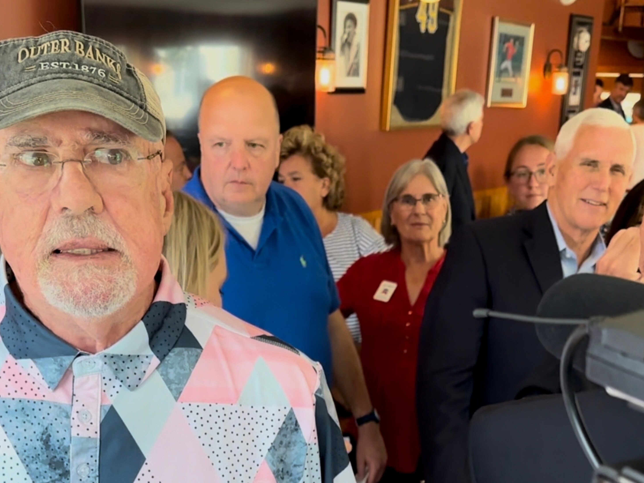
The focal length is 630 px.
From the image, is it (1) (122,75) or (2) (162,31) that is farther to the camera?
(2) (162,31)

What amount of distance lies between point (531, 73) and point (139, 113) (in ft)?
21.1

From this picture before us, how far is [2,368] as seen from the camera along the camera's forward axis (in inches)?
33.3

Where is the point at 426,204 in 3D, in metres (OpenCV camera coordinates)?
(0.45, -0.16, 2.68)

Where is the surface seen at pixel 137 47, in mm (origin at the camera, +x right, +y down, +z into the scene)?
(-773, -812, 2654)

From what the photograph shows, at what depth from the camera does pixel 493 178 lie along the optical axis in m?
6.27

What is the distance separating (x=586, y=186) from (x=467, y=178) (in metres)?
2.49

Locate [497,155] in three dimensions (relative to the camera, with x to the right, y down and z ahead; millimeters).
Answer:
(1748, -857, 6260)

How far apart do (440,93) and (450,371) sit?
13.1ft

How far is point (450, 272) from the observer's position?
161 cm

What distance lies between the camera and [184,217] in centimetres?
140

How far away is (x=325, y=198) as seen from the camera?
3.19m

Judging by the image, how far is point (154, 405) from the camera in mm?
867

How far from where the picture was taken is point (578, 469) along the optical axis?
0.77 m

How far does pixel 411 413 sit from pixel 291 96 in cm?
198

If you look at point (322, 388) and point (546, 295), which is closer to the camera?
point (546, 295)

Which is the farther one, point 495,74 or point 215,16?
point 495,74

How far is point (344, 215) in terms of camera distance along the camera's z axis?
326 cm

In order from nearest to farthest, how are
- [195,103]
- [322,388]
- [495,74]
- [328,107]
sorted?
[322,388] → [195,103] → [328,107] → [495,74]

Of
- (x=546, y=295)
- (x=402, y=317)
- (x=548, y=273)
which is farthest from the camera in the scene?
(x=402, y=317)

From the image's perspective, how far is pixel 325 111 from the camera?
4.05 m

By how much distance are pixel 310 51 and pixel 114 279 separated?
2940mm

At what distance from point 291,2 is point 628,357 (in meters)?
3.36
